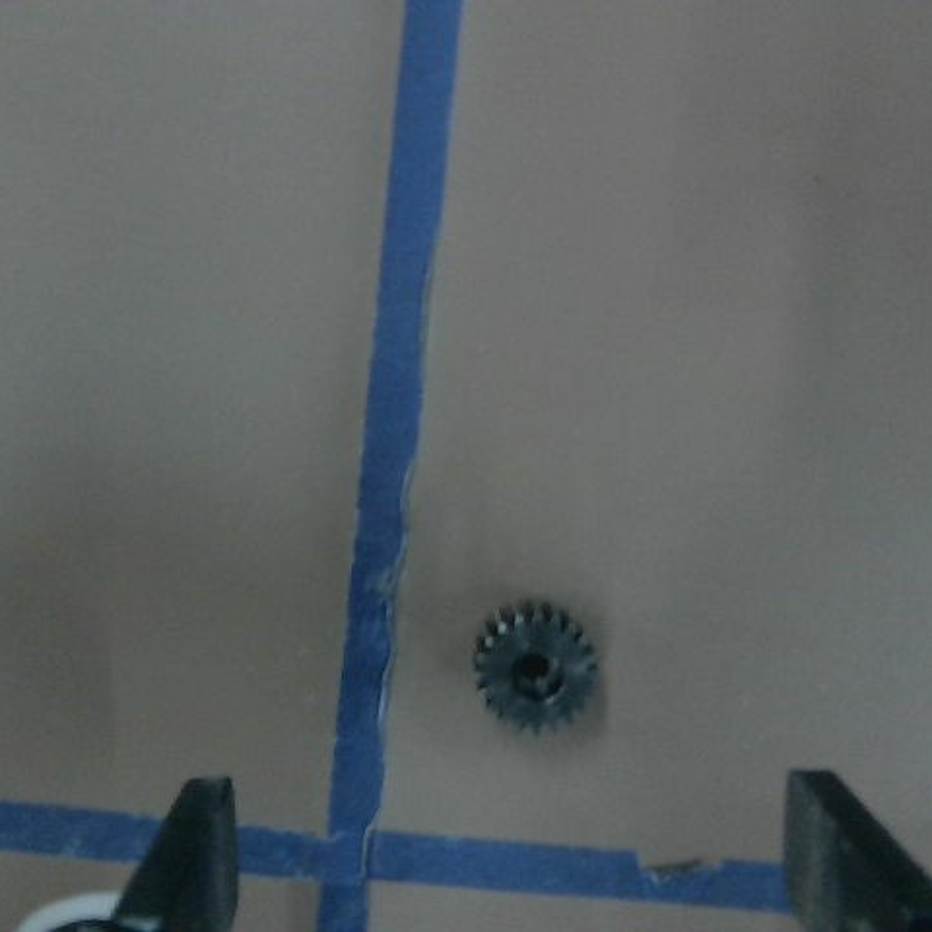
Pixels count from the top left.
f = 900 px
gripper cam: up or down to line up with the small black bearing gear near (534, 661)?
1) down 2) up
-> 2
The small black bearing gear near (534, 661): how far in front of the fingers, along the direction the hand points (centimetres)?
-> 0.8 cm
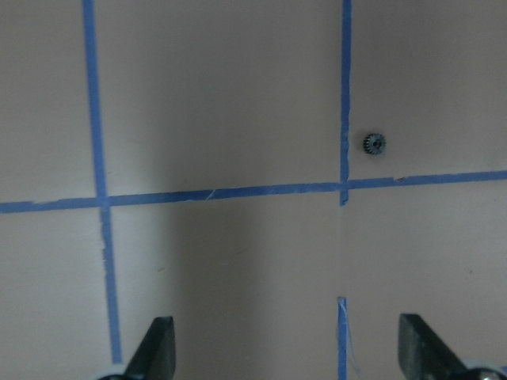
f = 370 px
gripper cam: up or down to line up with the small black bearing gear near (374, 142)?
1) up 2) down
-> 1
The small black bearing gear near (374, 142): how far in front of the fingers, along the direction the hand points?
1) 8.9 cm 2) 23.3 cm 3) 14.4 cm
-> 2
